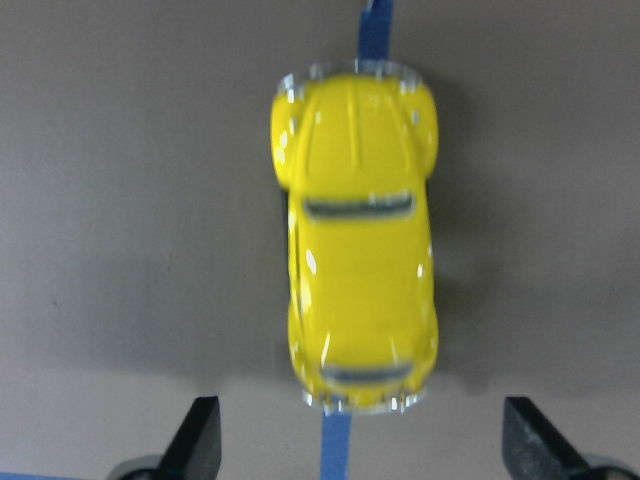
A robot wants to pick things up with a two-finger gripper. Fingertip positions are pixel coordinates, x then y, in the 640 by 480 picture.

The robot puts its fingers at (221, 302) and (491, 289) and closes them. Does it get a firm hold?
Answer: Yes

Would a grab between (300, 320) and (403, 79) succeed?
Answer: No

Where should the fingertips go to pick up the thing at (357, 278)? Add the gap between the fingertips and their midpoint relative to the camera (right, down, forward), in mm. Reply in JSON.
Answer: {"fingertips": [[256, 236], [451, 226]], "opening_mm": 62, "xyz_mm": [9, -2, 146]}

